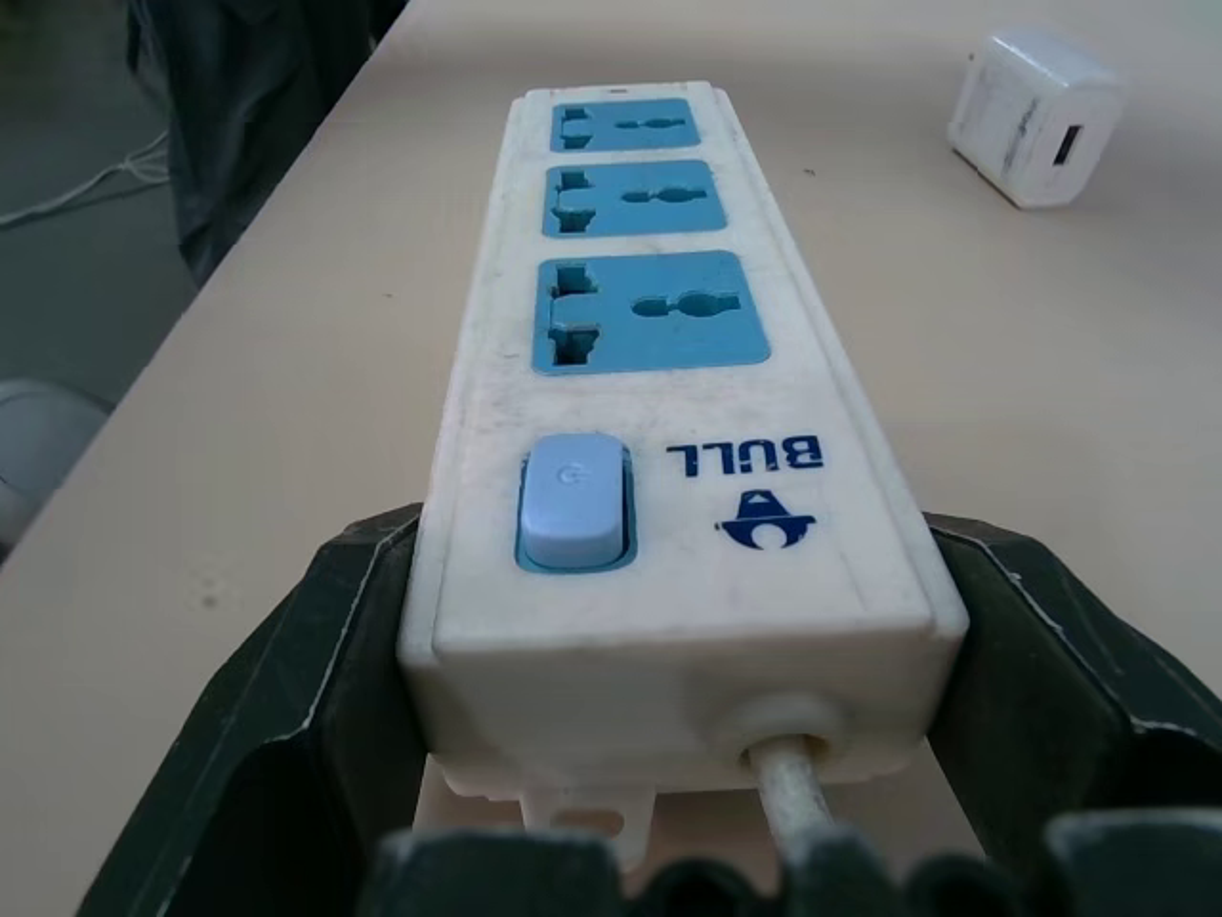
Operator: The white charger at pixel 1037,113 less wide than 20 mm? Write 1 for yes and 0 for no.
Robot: 0
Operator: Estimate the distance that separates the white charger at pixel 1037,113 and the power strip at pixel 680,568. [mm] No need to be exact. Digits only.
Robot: 228
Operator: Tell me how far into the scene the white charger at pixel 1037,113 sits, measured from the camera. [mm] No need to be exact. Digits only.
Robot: 225
